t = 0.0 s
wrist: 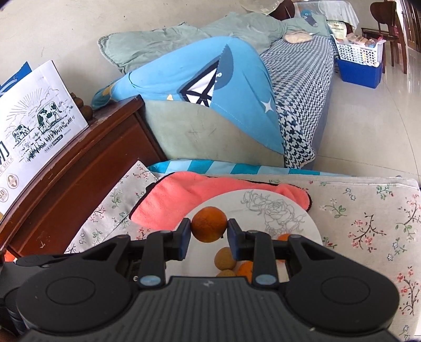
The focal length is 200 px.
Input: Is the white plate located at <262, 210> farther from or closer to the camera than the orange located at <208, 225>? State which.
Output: Farther
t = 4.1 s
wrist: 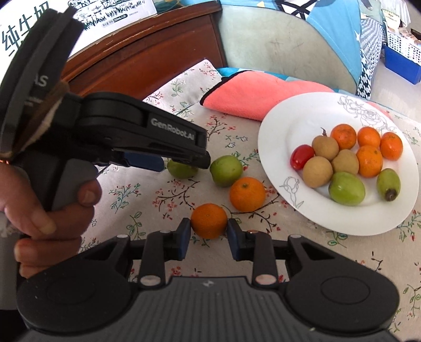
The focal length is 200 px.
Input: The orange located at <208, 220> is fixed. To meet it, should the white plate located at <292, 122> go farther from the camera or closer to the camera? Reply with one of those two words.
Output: Closer
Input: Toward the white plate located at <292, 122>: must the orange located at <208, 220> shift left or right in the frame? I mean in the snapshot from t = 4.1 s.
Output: Right
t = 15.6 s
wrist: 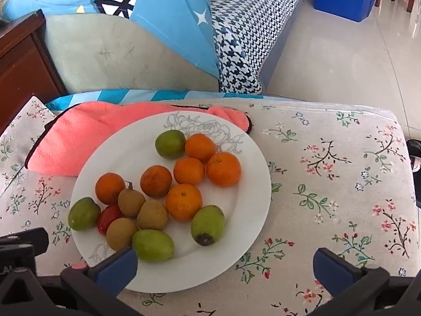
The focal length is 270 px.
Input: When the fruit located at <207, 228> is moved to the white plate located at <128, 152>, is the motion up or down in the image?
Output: Up
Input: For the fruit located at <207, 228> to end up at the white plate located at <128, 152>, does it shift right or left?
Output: Left
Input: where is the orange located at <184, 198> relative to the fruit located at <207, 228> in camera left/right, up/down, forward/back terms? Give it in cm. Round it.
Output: 2 centimetres to the left, 2 centimetres up, 2 centimetres forward
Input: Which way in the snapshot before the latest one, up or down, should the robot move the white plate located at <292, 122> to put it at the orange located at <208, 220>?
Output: Down
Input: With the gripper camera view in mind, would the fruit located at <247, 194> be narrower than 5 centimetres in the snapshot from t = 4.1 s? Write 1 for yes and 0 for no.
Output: 1
